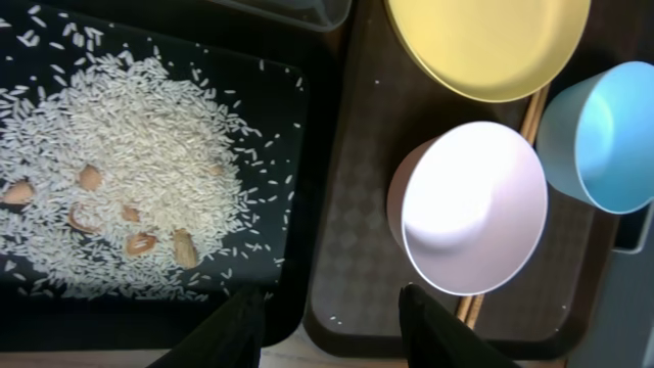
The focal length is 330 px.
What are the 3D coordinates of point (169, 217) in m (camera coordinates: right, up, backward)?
(-0.101, -0.020, -0.207)

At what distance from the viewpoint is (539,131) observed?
28.5 centimetres

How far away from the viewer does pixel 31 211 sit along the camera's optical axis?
18.7 centimetres

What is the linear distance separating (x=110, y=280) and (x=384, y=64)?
23.2 cm

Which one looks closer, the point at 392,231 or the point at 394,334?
the point at 392,231

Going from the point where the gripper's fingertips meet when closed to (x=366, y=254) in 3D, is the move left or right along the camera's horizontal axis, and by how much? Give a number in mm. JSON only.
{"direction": "right", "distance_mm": 29}

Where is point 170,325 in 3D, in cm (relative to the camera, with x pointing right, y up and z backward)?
(-9.7, -8.6, -20.1)

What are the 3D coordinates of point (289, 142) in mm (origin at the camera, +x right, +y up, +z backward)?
(-27, 29, -229)

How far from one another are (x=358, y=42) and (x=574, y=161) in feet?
0.60

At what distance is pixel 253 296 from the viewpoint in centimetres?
8.5

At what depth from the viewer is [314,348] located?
9.47 inches

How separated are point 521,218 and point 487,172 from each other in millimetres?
42

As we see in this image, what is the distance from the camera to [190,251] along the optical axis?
0.700ft

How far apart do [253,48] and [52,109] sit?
119mm

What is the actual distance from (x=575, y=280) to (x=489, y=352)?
0.35m

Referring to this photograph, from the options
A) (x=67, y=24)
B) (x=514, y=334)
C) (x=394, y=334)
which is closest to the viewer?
(x=67, y=24)

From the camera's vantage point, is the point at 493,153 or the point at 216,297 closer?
the point at 216,297

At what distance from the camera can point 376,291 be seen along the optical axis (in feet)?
0.86

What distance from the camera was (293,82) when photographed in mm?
225

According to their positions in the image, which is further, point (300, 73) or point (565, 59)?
point (565, 59)

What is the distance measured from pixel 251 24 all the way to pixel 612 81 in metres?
0.29

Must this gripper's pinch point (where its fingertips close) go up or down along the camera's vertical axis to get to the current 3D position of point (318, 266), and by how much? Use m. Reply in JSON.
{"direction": "down", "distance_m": 0.026}

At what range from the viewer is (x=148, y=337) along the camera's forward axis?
7.31 inches

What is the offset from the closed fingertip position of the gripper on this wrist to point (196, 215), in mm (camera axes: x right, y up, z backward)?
(-84, 14, -117)

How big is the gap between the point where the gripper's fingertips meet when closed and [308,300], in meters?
0.12

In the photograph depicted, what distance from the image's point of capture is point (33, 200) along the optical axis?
18.7 cm

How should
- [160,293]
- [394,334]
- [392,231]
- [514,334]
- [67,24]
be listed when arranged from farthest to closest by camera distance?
[514,334] > [394,334] > [392,231] > [160,293] > [67,24]
